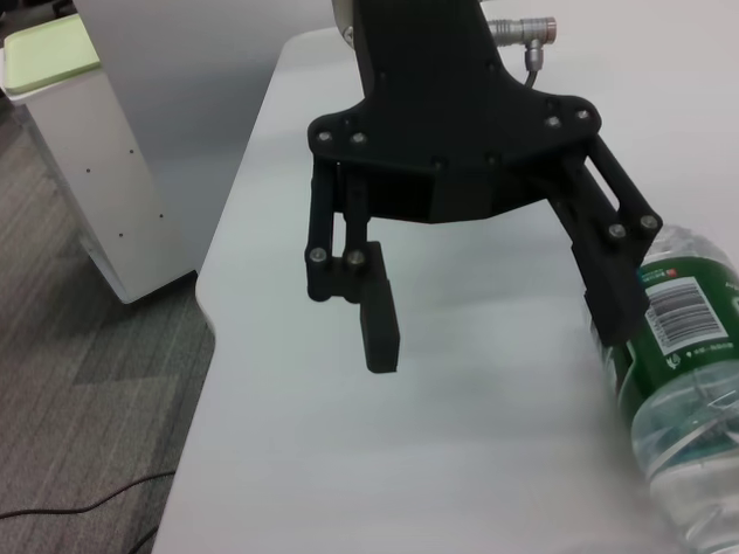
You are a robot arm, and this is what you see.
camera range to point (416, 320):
0.36 m
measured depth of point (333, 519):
0.28 m
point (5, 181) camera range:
2.43 m
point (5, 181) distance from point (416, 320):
2.45 m
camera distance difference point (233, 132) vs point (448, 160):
0.58 m
